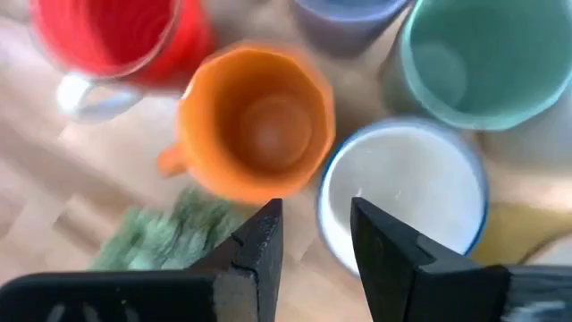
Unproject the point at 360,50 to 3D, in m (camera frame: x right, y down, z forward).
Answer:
(0.058, -0.092, 0.240)

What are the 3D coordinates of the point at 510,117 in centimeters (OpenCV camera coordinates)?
(11.5, -2.3, 14.9)

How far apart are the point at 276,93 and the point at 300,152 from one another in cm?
5.3

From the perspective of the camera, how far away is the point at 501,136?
24.2 centimetres

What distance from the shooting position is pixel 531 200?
24.5 cm

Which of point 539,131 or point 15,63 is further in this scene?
point 15,63

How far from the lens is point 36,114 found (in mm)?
314

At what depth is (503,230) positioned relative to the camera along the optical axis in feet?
0.82

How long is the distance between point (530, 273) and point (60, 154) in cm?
39.8

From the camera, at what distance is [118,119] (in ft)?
1.01

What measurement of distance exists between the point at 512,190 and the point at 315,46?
209 mm

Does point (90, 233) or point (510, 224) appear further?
point (90, 233)

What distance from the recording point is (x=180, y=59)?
0.17 m

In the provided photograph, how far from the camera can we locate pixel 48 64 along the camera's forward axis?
1.019 feet

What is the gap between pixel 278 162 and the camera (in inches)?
9.92

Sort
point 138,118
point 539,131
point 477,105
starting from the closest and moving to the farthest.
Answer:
point 477,105 → point 539,131 → point 138,118

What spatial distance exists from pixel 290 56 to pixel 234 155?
10.0 cm

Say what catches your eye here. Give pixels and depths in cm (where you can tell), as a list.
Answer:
- orange mug (255,125): 25.1 cm
- green mug (486,58): 20.6 cm
- white blue-rimmed mug (407,191)
- red mug (112,36)
